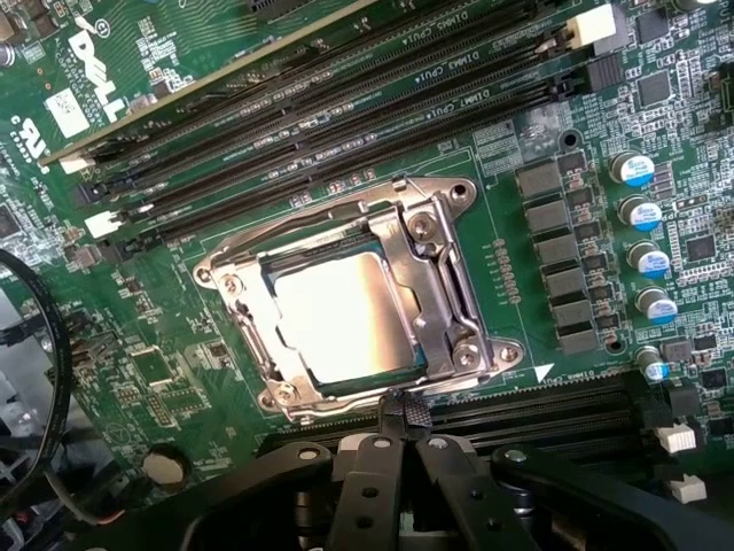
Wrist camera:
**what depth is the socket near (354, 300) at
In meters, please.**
That's 0.147 m.

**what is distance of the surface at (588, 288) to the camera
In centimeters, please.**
Maybe 13.7 cm.

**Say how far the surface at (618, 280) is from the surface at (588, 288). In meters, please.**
It's about 0.009 m.

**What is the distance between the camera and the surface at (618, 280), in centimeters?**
Somewhere near 13.5 cm.

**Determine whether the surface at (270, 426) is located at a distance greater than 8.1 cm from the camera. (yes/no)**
yes

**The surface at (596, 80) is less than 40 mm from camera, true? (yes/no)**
no

